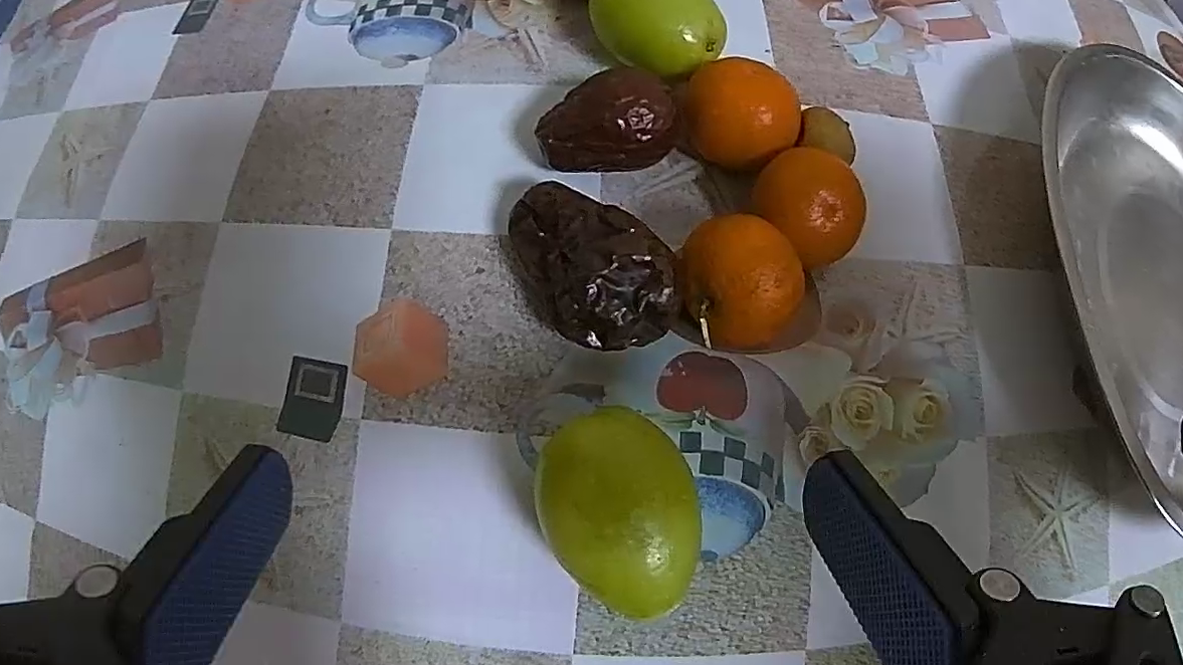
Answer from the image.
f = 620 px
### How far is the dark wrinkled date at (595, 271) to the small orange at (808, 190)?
Approx. 6.6 centimetres

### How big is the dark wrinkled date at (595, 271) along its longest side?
Approx. 5.7 centimetres

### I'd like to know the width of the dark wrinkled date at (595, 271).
Approx. 3.6 centimetres

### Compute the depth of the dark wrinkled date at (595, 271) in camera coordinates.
Approx. 15.3 centimetres

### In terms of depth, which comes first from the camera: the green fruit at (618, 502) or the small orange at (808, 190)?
The green fruit

